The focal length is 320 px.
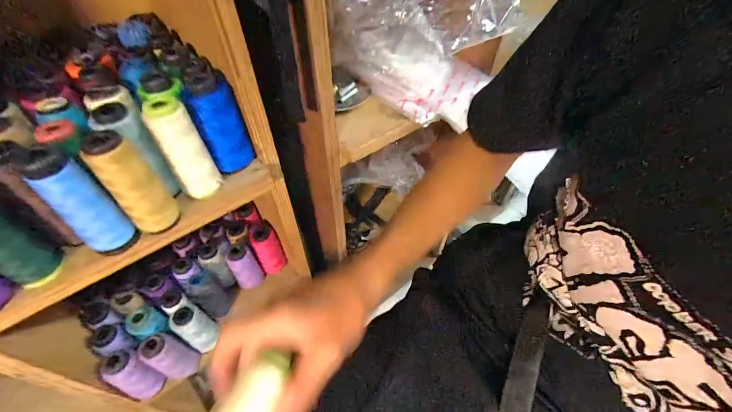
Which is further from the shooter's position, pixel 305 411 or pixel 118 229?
pixel 118 229

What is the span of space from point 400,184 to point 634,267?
58.3 centimetres

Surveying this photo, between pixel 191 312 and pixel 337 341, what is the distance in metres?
0.380

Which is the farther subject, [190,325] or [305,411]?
[190,325]

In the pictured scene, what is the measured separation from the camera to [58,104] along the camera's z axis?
32.1 cm

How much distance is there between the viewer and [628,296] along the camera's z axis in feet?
0.655

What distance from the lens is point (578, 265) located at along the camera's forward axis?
0.233m

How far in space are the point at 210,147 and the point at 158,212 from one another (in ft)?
0.296

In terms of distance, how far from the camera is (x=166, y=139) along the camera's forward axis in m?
0.328

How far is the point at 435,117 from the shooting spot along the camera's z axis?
51.1cm

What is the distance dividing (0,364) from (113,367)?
0.138m

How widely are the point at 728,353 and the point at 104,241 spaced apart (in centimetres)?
47.9

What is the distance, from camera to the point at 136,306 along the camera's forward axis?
520mm

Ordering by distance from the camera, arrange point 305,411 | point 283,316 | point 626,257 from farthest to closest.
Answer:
point 283,316, point 305,411, point 626,257

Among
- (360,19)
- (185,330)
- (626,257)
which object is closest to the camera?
(626,257)

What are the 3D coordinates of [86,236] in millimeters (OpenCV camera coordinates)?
(-271, 30, 315)

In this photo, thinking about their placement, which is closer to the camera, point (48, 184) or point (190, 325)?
point (48, 184)

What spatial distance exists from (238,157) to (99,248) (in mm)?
170

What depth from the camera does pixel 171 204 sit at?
1.168 ft

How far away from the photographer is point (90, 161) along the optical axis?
0.278 metres

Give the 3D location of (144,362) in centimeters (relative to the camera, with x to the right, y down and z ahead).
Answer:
(-32.4, 22.9, 47.4)

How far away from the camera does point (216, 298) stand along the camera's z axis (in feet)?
1.841

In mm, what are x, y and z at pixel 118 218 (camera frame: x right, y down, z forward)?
(-244, 12, 320)
